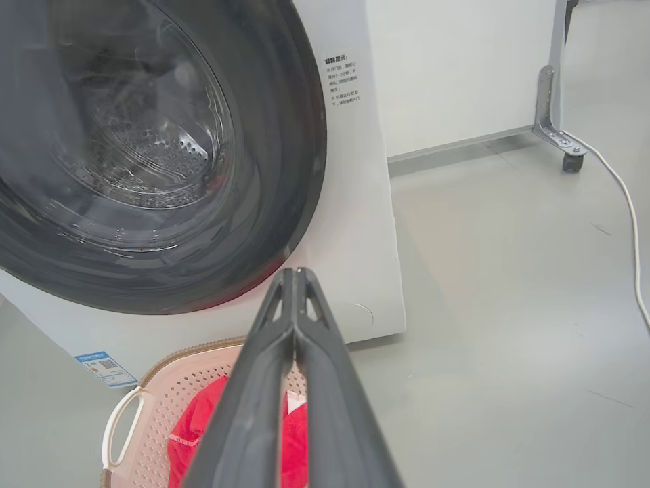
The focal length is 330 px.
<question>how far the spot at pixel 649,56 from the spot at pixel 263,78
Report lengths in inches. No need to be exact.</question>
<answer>80 inches</answer>
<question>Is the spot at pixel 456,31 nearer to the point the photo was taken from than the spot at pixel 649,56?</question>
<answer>yes</answer>
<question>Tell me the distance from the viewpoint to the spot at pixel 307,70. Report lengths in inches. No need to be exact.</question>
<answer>13 inches</answer>
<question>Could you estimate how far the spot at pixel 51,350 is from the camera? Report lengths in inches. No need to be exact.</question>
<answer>33 inches</answer>
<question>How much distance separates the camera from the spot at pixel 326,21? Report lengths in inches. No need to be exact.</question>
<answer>13 inches</answer>
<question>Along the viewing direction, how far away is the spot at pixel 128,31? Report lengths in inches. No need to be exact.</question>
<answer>13 inches</answer>
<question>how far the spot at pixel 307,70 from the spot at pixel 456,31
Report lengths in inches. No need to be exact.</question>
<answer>30 inches</answer>
